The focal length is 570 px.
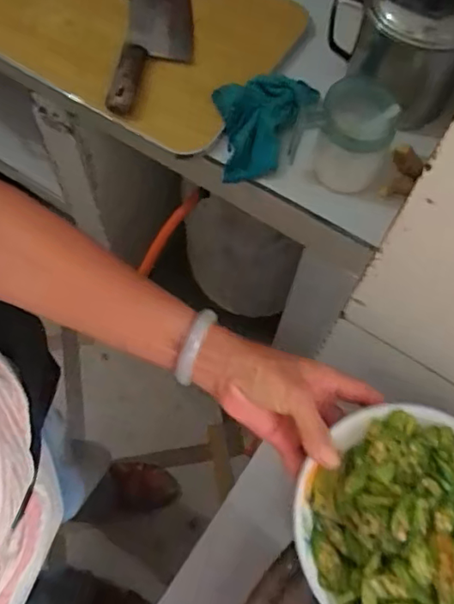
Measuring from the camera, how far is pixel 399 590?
0.401 meters

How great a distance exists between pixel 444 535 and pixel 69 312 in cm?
30.8

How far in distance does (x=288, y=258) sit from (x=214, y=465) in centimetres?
54.0

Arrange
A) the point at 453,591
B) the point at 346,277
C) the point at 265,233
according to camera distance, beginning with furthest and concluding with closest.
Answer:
the point at 265,233, the point at 346,277, the point at 453,591

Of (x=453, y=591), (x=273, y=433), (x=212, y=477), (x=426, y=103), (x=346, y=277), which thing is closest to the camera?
(x=453, y=591)

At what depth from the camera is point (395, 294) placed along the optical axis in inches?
18.66

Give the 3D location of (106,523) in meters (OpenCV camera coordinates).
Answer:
(-0.255, 0.464, 1.220)

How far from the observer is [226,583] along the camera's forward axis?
0.728m

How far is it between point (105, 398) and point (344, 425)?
96.9cm

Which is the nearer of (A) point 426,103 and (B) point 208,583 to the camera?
(A) point 426,103

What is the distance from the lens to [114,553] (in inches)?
47.21

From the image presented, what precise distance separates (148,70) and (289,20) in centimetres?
20.1

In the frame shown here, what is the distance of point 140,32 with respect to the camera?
0.704 metres

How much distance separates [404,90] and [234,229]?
44.0 centimetres

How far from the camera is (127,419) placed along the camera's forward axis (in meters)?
1.326

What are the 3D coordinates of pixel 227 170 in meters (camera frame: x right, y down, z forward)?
(0.001, -0.154, 0.652)

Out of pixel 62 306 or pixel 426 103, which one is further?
pixel 426 103

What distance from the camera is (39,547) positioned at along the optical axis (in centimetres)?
45.7

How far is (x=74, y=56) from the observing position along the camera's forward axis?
0.689 meters

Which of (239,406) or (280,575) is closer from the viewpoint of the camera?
(239,406)

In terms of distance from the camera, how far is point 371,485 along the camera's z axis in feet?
1.420

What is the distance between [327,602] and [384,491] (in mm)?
87

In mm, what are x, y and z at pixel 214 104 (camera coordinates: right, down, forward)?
(-16, -240, 667)
